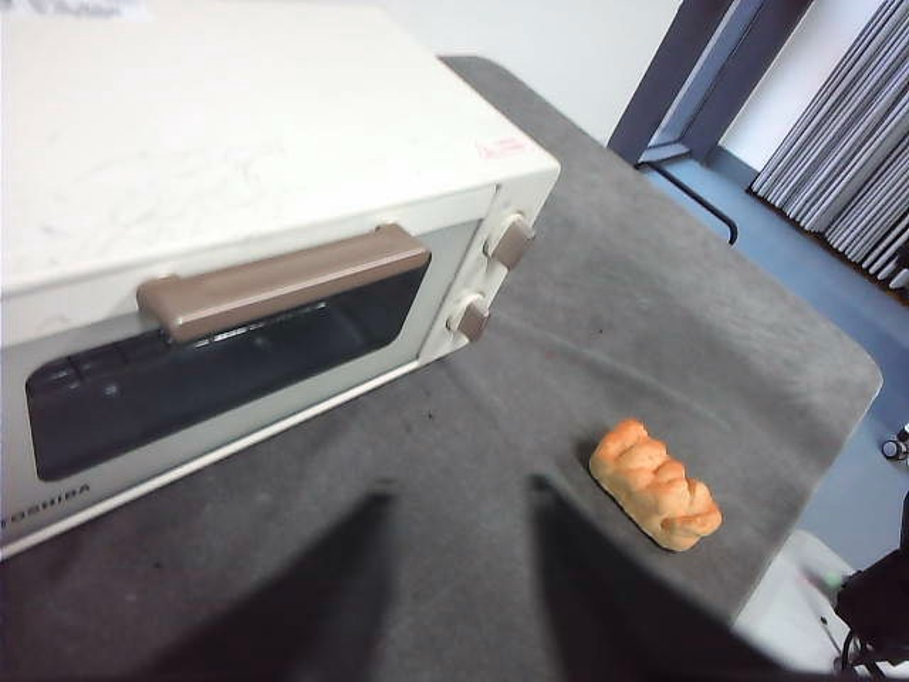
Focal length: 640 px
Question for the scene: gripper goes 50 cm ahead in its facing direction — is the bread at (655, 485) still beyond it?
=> no
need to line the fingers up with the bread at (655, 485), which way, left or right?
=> right
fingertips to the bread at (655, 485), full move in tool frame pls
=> 14.4 cm right, 20.4 cm down and 31.9 cm forward
